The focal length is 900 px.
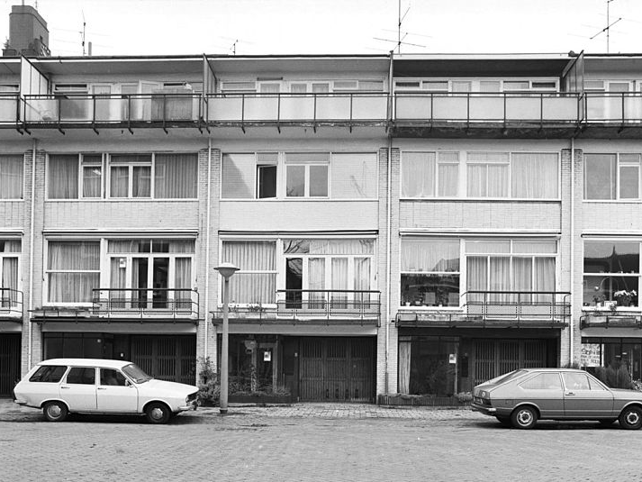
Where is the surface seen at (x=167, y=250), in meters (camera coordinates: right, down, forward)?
(-4.74, 0.30, 27.55)

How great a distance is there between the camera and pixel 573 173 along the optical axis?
88.1ft

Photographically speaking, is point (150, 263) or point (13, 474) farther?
point (150, 263)

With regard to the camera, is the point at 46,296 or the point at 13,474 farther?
the point at 46,296

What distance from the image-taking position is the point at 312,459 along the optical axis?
14696 millimetres

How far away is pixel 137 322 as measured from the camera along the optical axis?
87.3 ft

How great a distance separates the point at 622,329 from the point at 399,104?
932cm

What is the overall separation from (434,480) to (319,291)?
47.9ft

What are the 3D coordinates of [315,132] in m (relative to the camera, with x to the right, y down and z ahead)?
(-0.16, -3.26, 26.98)

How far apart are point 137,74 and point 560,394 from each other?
16.4 meters

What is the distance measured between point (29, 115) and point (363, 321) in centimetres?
1175

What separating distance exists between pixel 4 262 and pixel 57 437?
1165 cm

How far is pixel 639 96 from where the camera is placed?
86.6 feet

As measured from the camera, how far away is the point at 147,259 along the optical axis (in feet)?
90.3

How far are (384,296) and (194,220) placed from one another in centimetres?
626

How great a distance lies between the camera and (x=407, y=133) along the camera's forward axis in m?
26.8

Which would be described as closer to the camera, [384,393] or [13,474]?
[13,474]

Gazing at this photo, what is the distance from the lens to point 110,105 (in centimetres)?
2699

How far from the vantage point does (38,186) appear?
27638mm

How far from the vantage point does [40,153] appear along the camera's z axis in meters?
27.8

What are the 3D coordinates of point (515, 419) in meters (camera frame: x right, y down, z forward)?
(4.40, 4.04, 20.27)
